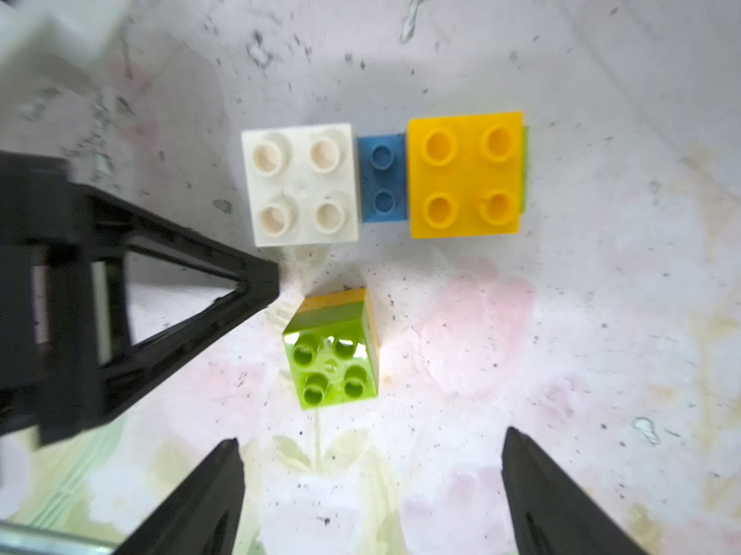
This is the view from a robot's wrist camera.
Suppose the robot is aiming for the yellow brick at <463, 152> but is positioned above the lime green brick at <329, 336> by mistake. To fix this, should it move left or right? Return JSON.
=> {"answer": "right"}
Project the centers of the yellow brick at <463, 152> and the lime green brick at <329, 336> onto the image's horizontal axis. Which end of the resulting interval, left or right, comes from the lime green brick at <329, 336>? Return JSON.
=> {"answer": "left"}
